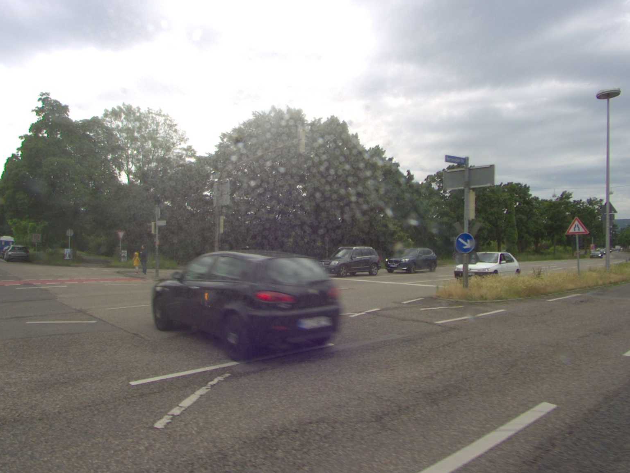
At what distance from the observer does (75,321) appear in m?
7.80

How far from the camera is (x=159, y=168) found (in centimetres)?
3635

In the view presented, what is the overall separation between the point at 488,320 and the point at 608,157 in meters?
20.5

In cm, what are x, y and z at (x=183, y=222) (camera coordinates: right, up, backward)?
(-1347, 138, -4039)

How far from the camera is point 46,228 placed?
42.7 m

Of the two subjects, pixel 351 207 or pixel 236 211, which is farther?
pixel 351 207

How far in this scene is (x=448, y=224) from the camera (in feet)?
179

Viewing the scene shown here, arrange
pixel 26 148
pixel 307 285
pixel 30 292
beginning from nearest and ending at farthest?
pixel 307 285 < pixel 30 292 < pixel 26 148

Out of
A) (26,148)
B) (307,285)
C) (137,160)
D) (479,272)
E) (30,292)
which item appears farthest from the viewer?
(137,160)

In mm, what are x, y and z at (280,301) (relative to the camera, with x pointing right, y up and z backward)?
(-418, -757, -4853)

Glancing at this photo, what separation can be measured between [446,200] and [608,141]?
121 feet

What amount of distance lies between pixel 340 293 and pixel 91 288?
40.8 feet

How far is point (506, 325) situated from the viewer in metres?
8.46

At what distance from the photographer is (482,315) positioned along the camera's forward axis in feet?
31.4

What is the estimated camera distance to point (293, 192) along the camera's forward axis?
109 ft

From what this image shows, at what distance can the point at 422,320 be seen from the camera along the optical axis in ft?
28.5

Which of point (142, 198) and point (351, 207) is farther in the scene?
point (351, 207)

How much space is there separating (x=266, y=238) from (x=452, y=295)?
27.6 metres

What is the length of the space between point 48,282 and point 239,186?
67.5ft

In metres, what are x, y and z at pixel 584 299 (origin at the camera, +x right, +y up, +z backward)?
(8.39, -1.90, -13.22)

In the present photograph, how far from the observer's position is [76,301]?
10.8m

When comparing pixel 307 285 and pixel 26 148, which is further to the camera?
pixel 26 148

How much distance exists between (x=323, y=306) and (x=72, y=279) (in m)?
17.1
